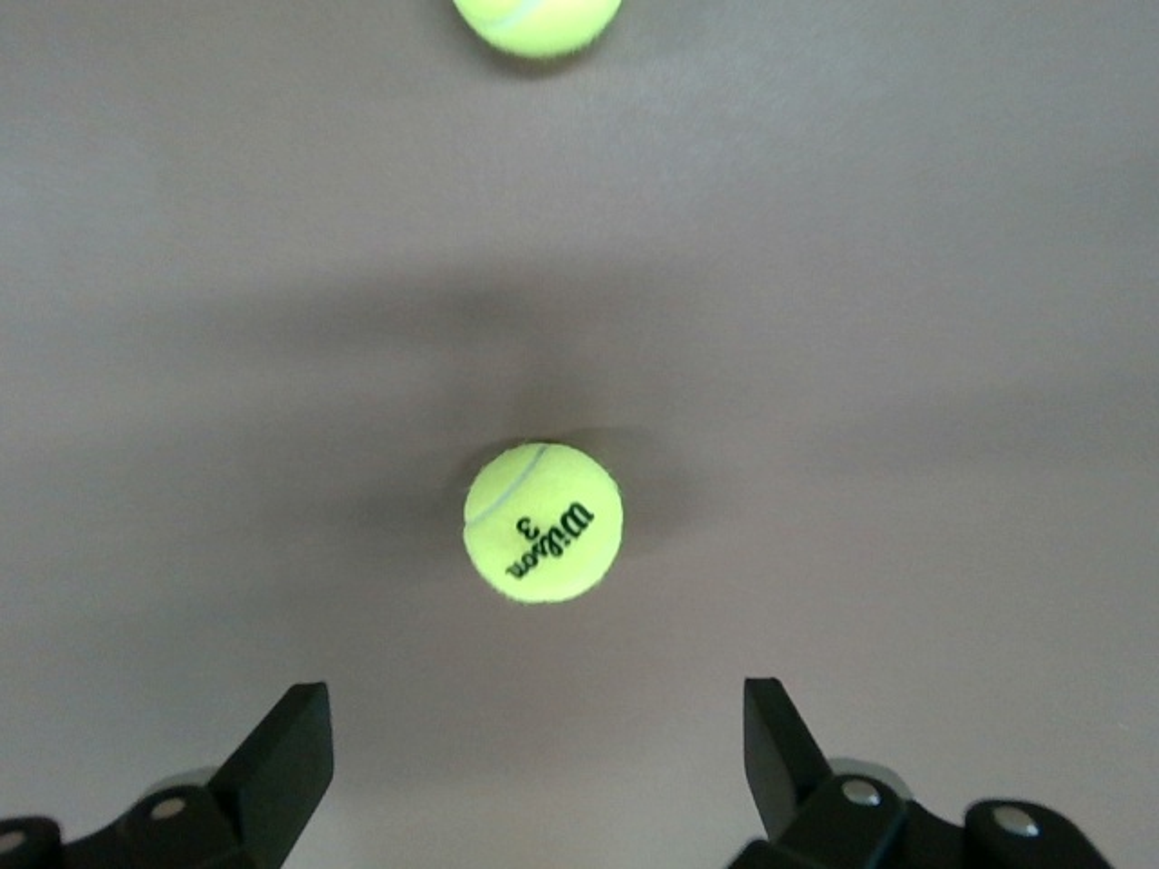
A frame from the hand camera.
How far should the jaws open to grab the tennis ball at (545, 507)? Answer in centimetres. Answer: Just about 6.3 centimetres.
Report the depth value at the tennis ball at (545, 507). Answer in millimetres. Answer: The depth is 270 millimetres.
